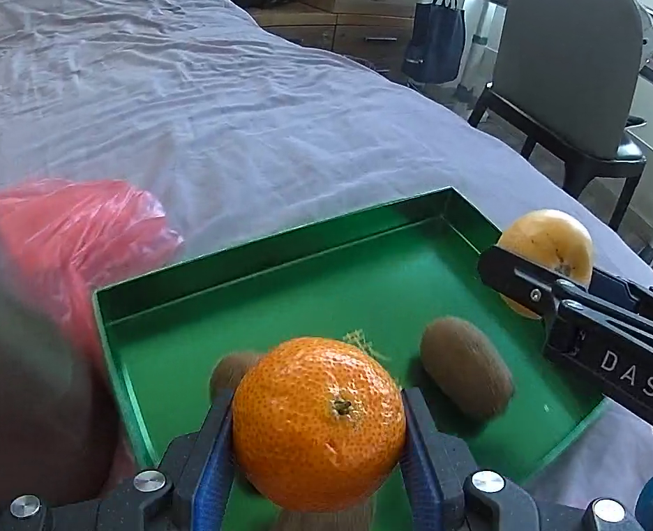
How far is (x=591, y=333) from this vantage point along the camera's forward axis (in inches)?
4.30

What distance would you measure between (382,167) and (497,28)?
5.260ft

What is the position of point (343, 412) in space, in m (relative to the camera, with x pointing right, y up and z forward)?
(0.004, -0.032, 0.089)

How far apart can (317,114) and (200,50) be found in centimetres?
31.3

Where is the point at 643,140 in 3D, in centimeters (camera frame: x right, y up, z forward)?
(115.0, 47.0, 119.7)

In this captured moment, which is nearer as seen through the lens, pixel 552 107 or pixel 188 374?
pixel 188 374

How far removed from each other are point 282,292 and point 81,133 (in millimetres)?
332

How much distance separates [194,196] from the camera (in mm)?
353

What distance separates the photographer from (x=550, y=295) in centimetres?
14.4

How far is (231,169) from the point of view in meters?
0.388

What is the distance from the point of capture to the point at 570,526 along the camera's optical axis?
61 millimetres

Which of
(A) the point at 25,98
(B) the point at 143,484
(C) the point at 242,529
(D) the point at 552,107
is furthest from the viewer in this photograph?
(D) the point at 552,107

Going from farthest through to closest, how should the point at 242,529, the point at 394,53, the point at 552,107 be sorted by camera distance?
the point at 394,53 → the point at 552,107 → the point at 242,529

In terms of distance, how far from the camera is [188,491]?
0.069 m

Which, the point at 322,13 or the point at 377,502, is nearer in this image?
the point at 377,502

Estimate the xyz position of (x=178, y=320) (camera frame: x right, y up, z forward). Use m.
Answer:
(-0.097, -0.036, 0.269)

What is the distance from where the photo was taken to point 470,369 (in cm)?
23.4

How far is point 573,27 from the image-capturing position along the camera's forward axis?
760 millimetres

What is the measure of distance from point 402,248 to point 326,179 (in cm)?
10.3

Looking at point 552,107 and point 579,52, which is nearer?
point 579,52

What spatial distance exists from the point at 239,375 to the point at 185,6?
1.137 metres

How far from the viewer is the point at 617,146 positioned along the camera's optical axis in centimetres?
86.6

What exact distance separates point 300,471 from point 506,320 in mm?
261
